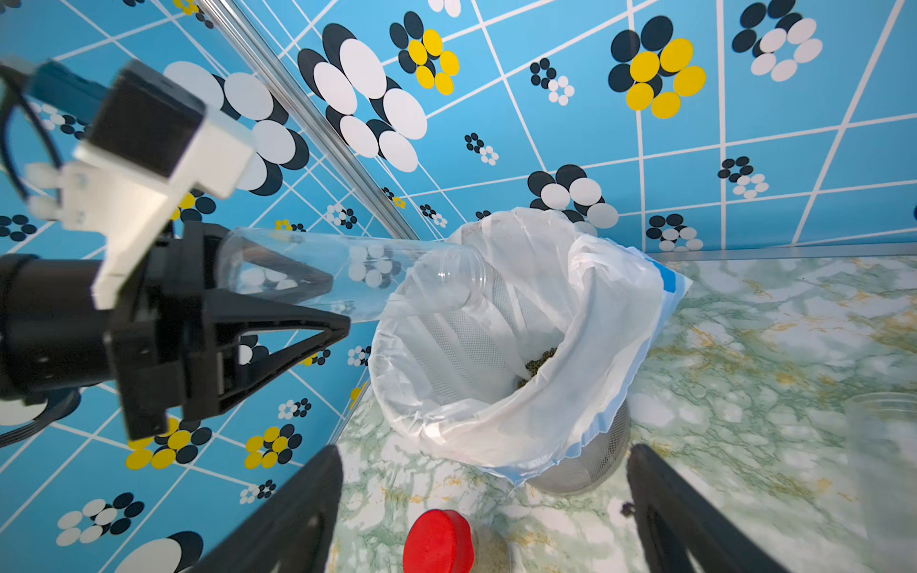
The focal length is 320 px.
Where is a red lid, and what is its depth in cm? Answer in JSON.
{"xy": [437, 547], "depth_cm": 31.8}
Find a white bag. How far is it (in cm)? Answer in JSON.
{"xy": [460, 351], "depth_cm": 43.9}
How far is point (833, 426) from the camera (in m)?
0.334
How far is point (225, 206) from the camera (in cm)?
56.5
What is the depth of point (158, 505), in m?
0.509
